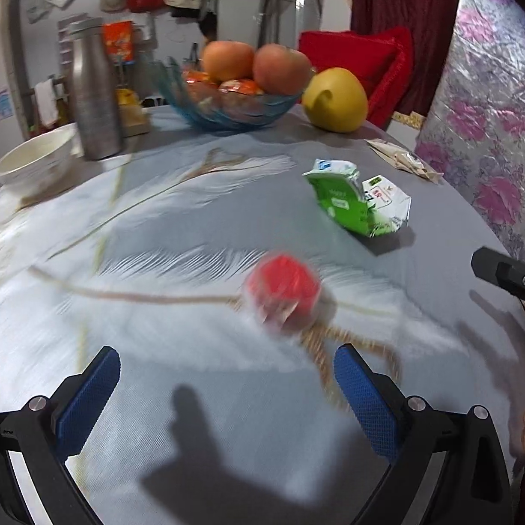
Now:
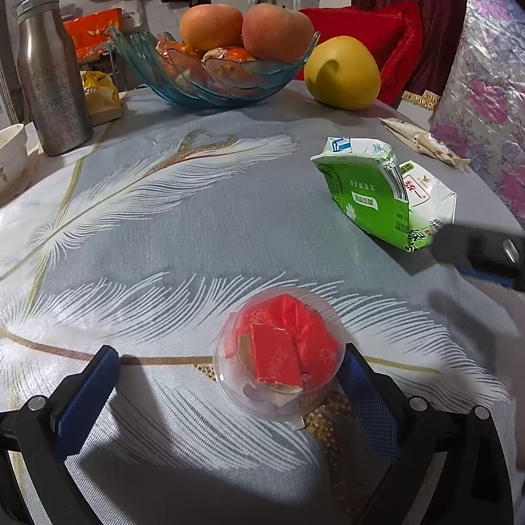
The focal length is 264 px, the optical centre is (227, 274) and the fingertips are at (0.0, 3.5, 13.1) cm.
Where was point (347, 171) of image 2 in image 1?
[327, 183]
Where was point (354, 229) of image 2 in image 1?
[333, 223]
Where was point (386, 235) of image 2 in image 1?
[354, 226]
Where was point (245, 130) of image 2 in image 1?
[254, 150]
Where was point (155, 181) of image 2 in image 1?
[190, 186]
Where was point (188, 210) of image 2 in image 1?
[216, 208]
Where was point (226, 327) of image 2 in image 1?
[247, 280]
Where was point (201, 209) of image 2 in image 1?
[225, 207]
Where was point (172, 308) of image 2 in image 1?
[209, 269]
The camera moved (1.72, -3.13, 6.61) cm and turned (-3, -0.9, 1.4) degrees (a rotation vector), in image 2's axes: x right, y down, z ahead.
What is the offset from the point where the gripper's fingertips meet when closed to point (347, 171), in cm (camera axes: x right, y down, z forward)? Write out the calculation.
Match in image 1: (327, 183)
Lens distortion: significant, but it mostly cancels in the depth
Without the rotation = (327, 183) rotated by (3, 0.9, -1.4) degrees = (331, 164)
Parallax in x = 331 − 347 = -16 px
Pixels from centre = 331 − 227 = 104 px
Depth = (focal length × move right − pixels from centre × move ahead) / parallax = (264 × 1.72 − 104 × 6.61) / (-16) = (454.08 − 687.44) / (-16) = -233.36 / (-16) = 14.6 cm
Right of the camera ≈ 7.6 cm
Down from the camera ≈ -6.6 cm
Offset = (right, down, depth) − fingertips = (7.6, -6.6, 14.6) − (0.0, 3.5, 13.1) = (7.6, -10.1, 1.5) cm
Is that point where the fingertips would close? no
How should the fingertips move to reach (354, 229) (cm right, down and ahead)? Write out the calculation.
Match in image 1: (333, 223)
Lens distortion: significant, but it mostly cancels in the depth
Without the rotation = (333, 223) rotated by (3, 0.9, -1.4) degrees = (338, 205)
Parallax in y = 205 − 229 = -24 px
Pixels from centre = 205 − 274 = -69 px
Depth = (focal length × move down − pixels from centre × move ahead) / parallax = (264 × (-3.13) − (-69) × 6.61) / (-24) = (-826.32 − (-456.09)) / (-24) = -370.23 / (-24) = 15.4 cm
Right of the camera ≈ 8.1 cm
Down from the camera ≈ -2.9 cm
Offset = (right, down, depth) − fingertips = (8.1, -2.9, 15.4) − (0.0, 3.5, 13.1) = (8.1, -6.4, 2.3) cm
Is that point where the fingertips would close? no
